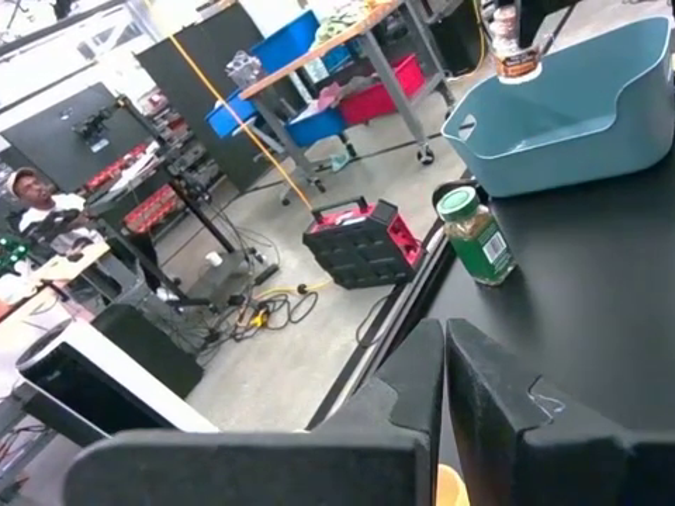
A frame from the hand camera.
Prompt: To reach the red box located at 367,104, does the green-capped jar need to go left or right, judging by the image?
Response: left

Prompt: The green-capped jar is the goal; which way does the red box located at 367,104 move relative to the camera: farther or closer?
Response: closer

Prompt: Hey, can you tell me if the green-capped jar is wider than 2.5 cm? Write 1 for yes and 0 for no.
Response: 1

